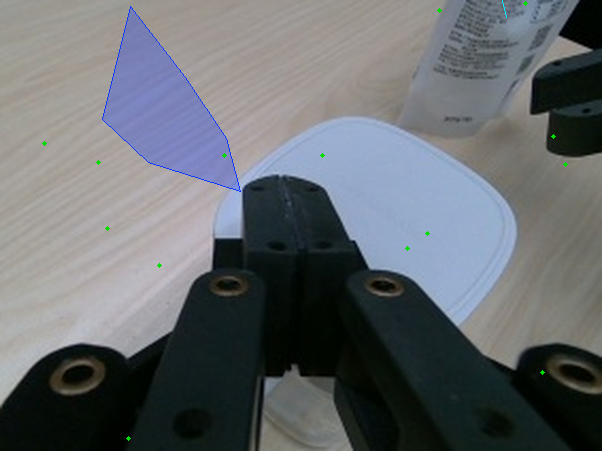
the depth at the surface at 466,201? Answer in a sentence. That's 128 mm.
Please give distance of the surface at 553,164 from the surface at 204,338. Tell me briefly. Approximately 353 mm.
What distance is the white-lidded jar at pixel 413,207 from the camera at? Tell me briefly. Depth: 126 mm.
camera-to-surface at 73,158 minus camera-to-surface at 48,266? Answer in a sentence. The surface at 73,158 is 49 mm farther back.
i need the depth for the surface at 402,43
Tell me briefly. 435 mm or so.
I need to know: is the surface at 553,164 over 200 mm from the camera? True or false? True
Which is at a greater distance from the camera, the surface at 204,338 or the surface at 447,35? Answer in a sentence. The surface at 447,35 is more distant.
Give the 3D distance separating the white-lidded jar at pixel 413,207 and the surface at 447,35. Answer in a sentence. It's about 201 mm.
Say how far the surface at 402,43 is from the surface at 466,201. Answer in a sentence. The distance is about 350 mm.
